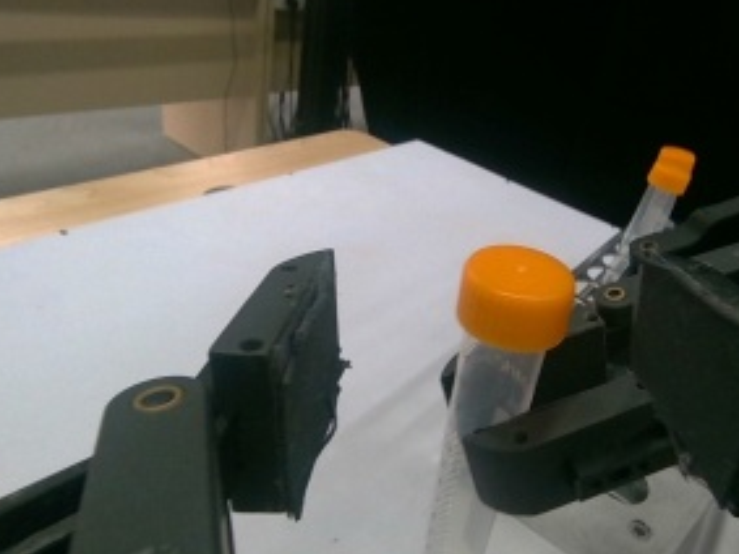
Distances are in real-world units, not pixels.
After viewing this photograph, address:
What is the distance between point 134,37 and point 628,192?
1265 mm

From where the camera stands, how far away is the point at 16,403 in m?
0.269

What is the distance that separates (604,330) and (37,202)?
1.492ft

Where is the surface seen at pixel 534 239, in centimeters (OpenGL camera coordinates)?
(14.8, 3.4, -49.4)

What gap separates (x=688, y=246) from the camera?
143 millimetres

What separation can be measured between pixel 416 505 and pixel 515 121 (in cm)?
109.0

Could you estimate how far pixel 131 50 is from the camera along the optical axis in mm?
1514

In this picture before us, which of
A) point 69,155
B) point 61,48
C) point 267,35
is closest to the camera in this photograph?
point 61,48

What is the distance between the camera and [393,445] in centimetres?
27.4

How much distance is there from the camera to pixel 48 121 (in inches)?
90.45

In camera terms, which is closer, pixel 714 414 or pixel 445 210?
pixel 714 414

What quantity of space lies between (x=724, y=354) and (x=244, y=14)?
1.820 m

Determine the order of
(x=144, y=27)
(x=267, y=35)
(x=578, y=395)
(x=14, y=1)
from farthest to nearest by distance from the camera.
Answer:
(x=267, y=35), (x=144, y=27), (x=14, y=1), (x=578, y=395)

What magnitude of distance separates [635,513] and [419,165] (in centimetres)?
44.4

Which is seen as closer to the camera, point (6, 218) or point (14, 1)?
point (6, 218)

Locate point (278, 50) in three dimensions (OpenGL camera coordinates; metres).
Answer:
(-0.276, 0.697, -1.788)

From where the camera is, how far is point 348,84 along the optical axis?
62.39 inches

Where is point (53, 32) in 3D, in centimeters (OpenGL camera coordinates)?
(-72.4, 56.4, -138.5)

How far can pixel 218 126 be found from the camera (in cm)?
201.4

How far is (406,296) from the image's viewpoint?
387mm

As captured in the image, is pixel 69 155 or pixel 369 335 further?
pixel 69 155

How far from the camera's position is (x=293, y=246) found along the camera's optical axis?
0.422 m

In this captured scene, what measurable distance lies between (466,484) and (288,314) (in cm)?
6.2
